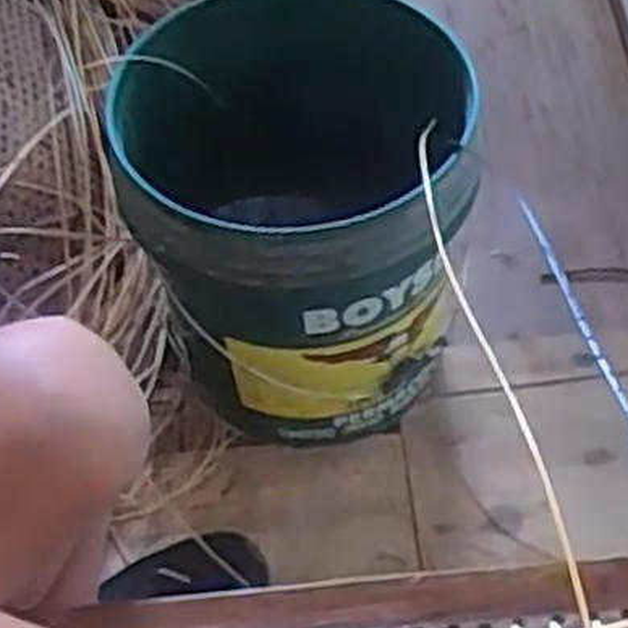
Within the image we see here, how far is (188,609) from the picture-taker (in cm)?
52.3

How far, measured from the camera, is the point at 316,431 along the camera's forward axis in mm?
1020

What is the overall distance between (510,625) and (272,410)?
49.5cm

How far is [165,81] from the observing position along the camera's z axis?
3.557ft

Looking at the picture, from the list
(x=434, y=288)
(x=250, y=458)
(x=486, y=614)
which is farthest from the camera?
(x=250, y=458)

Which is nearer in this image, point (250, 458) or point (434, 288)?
point (434, 288)

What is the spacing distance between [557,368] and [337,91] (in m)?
0.343

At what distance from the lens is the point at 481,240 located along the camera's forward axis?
1152 mm

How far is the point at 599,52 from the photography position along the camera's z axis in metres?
1.315

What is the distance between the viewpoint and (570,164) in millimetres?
1229

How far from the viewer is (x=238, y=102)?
1086mm

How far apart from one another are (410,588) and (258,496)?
0.503m

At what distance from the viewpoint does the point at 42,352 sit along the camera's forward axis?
0.512 m

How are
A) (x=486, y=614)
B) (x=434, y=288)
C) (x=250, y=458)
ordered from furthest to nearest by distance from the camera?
(x=250, y=458), (x=434, y=288), (x=486, y=614)

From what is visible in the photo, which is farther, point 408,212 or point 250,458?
point 250,458

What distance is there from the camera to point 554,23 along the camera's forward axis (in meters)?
1.344

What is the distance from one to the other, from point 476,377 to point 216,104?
369 mm

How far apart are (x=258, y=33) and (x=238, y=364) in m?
0.310

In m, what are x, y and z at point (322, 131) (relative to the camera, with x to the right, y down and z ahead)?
(0.009, -0.178, 1.091)

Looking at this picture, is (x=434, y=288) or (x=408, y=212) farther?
(x=434, y=288)

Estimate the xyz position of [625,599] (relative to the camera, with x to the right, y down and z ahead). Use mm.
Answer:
(147, 134, 520)

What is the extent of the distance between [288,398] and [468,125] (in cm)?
28.3

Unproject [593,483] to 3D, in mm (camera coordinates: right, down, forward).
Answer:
(261, 157, 1031)
